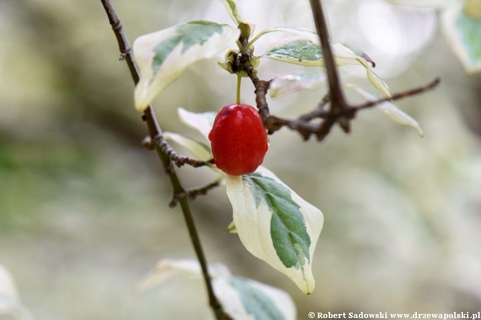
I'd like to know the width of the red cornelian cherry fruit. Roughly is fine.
13 millimetres
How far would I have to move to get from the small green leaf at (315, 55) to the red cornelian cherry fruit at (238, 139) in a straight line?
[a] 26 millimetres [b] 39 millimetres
a
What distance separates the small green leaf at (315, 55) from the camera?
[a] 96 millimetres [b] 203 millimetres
a
